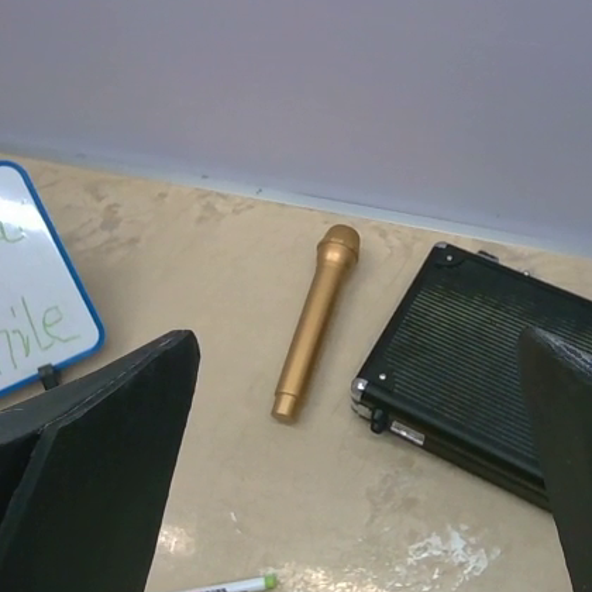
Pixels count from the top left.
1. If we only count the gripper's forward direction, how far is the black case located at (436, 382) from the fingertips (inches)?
6.5 in.
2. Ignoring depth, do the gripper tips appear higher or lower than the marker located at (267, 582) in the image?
Higher.
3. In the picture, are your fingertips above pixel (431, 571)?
Yes.
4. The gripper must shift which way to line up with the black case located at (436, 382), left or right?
Right.
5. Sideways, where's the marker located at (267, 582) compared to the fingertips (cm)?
Left by 7.7 cm.
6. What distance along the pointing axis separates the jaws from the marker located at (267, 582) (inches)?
0.6 in.
